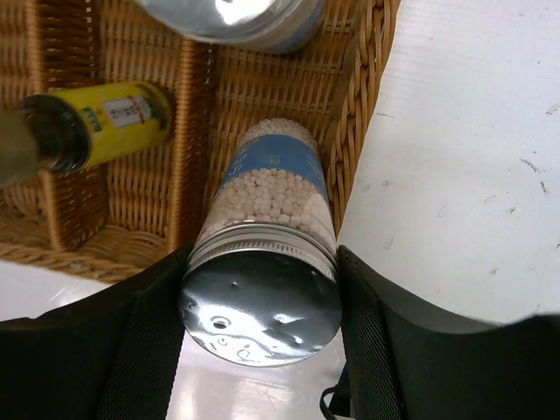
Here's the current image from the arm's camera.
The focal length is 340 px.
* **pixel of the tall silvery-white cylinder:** column 267, row 188
